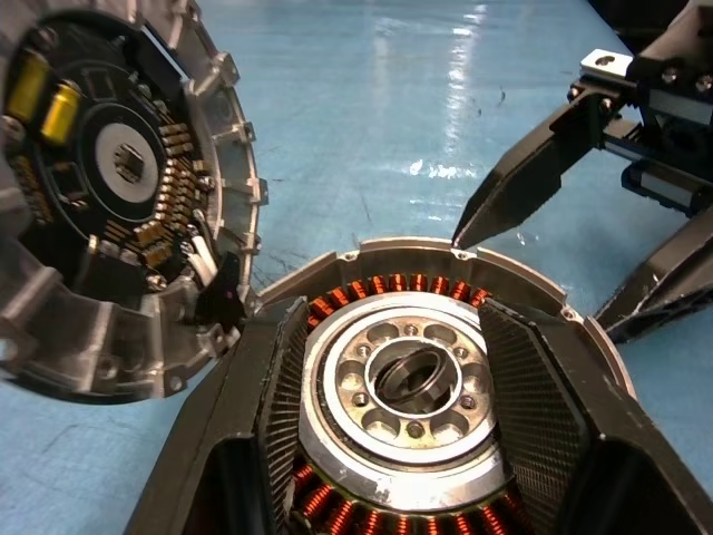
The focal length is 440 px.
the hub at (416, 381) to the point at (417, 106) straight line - 24.1 centimetres
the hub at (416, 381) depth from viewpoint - 11.5 centimetres
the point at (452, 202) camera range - 21.7 centimetres
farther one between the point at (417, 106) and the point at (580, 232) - the point at (417, 106)
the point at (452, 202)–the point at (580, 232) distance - 5.9 centimetres
